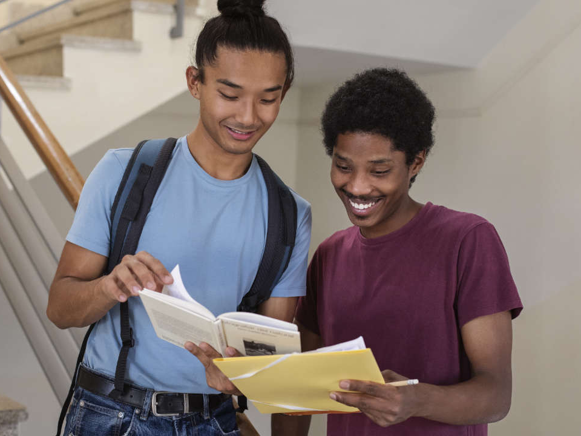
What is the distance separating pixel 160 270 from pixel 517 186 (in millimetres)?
2611

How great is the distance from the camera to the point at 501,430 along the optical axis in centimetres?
340

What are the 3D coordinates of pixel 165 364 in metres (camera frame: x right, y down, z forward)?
(-0.22, 0.25, 1.22)

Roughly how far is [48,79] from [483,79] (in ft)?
6.68

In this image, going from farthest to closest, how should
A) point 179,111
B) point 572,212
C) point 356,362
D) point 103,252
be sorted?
point 179,111, point 572,212, point 103,252, point 356,362

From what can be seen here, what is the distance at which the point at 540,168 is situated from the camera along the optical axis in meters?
3.18

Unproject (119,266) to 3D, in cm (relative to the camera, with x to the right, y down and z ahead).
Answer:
(-26, 7, 107)

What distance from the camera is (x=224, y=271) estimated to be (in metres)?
1.26

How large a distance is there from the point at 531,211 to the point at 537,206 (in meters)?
0.04

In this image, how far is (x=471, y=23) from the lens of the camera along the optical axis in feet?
10.7

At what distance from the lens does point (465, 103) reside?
3625 millimetres

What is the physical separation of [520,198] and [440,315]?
2.25 metres

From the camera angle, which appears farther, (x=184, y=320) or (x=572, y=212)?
(x=572, y=212)

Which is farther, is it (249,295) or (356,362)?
(249,295)

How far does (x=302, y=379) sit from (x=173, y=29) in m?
2.41

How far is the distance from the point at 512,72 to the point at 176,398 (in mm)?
2610

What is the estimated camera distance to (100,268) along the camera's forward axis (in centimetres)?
121

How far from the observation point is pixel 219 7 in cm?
130

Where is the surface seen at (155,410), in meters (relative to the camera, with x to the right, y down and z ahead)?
(-0.23, 0.33, 1.22)

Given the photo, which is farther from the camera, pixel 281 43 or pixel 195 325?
pixel 281 43

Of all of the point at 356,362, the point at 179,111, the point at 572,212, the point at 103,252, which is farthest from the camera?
the point at 179,111

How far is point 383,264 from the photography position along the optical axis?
50.9 inches

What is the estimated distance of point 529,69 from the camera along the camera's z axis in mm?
3225
